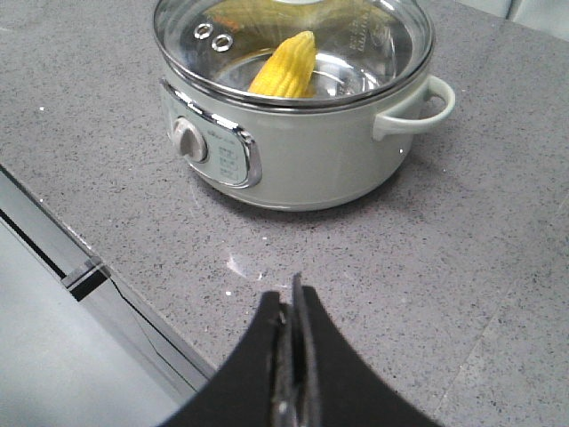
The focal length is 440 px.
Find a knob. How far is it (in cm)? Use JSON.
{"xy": [188, 141], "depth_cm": 36.2}
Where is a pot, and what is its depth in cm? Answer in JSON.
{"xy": [315, 151], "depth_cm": 34.0}
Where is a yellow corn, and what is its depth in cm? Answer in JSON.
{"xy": [283, 76], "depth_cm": 40.9}
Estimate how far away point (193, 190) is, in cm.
44.3
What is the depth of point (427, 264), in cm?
38.8
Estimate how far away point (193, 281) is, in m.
0.38
